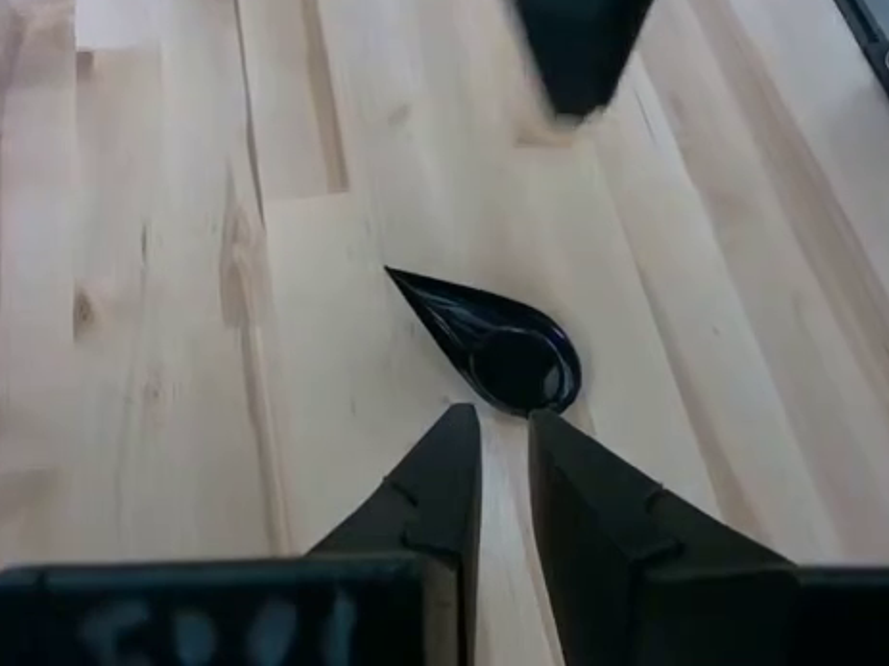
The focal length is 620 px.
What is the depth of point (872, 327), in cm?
30.4
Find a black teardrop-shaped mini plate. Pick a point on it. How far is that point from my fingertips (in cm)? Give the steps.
Where the fingertips would meet: pixel (512, 434), depth ≈ 11.0 cm
Black teardrop-shaped mini plate: pixel (507, 346), depth ≈ 27.7 cm
Forward = object depth - fingertip depth = 27.7 - 11.0 = 16.7 cm
Right of the fingertips ≈ 1.3 cm
Down from the fingertips ≈ -1.0 cm
Total distance = √(forward² + right² + down²) = √(16.7² + 1.3² + (-1.0)²) = 16.8 cm
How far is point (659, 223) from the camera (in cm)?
31.6
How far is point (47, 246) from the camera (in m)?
0.29
